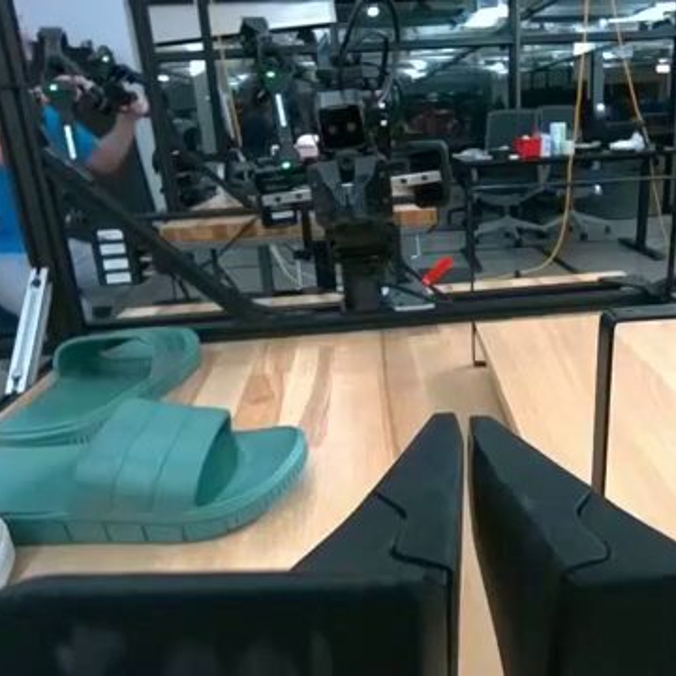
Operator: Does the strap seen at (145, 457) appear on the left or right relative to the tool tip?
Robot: left
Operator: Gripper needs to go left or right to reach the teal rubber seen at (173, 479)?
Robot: left
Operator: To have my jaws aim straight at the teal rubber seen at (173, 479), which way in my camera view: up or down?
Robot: down
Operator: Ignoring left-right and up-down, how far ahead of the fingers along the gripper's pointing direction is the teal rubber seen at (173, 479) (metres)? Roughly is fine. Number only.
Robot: 0.22
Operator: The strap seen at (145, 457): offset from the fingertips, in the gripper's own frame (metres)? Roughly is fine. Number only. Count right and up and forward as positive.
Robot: [-0.18, -0.15, 0.24]
